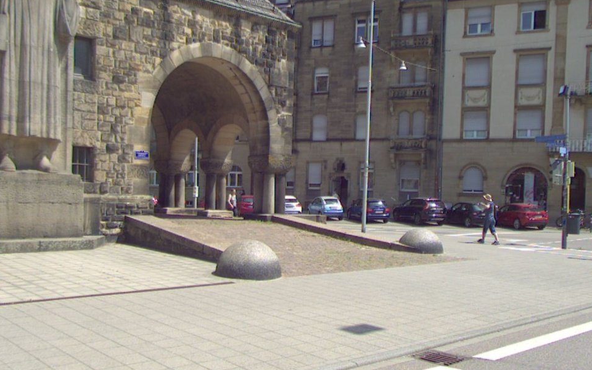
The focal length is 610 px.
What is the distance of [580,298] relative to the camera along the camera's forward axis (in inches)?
414

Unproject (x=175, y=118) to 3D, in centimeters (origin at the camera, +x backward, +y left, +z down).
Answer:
(-2373, 472, -251)

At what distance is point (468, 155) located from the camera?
44323 millimetres

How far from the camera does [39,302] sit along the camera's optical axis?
791cm

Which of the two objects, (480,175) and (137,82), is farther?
(480,175)

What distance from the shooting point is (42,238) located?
13.6 metres

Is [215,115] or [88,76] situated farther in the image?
[215,115]

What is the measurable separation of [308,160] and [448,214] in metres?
13.5

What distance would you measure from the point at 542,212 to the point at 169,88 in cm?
2418

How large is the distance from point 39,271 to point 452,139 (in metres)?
37.8

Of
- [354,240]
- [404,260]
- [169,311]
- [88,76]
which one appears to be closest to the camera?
[169,311]

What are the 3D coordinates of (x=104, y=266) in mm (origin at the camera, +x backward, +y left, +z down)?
(-11495, 3684, 1511)

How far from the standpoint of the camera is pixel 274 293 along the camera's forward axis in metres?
9.58

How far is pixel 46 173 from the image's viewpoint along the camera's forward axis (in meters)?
14.1

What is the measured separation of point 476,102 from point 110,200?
34.7m

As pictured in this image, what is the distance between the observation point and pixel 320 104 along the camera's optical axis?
48.3 metres

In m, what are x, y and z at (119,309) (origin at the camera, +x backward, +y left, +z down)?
(-7.71, 2.29, 1.56)

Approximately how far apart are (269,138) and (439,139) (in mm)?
27581

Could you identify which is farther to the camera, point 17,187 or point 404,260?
point 404,260

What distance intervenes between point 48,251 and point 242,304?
661 centimetres

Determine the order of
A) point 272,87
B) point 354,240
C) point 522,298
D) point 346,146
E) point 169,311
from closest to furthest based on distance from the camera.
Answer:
point 169,311 < point 522,298 < point 354,240 < point 272,87 < point 346,146

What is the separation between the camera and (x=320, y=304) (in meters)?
8.85

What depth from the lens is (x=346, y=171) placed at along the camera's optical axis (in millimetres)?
47620
